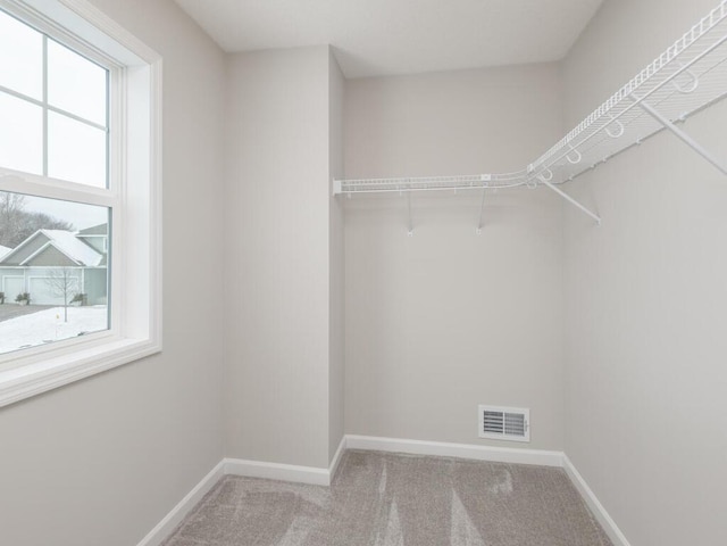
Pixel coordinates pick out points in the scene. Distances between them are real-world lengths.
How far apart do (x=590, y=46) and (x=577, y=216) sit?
34.1 inches

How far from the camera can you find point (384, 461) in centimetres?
242

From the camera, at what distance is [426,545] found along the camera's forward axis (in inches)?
67.9

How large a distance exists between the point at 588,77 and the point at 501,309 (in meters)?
1.36

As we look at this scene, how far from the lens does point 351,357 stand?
2.60 m

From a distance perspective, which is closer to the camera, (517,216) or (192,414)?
(192,414)

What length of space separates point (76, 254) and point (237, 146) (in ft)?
3.53

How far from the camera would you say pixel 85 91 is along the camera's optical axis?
1574 millimetres

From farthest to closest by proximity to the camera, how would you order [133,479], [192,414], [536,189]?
[536,189] > [192,414] > [133,479]

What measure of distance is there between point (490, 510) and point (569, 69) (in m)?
2.48

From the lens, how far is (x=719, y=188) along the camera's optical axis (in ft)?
3.65

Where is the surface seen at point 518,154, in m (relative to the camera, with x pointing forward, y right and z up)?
(2.40, 0.98, 0.75)

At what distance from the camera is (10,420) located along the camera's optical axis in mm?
1149

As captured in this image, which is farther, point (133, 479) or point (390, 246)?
point (390, 246)

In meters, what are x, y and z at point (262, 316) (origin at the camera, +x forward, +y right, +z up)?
(2.25, -0.60, -0.26)

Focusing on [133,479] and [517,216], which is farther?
[517,216]

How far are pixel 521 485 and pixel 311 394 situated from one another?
1310 mm

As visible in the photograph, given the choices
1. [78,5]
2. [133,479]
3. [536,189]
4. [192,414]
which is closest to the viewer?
[78,5]

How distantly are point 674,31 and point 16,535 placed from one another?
269 centimetres

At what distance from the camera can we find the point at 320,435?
2197mm

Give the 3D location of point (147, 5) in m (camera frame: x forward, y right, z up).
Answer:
(1.66, -0.95, 1.17)

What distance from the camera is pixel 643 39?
4.84ft

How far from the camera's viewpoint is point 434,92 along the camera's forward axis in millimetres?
2484
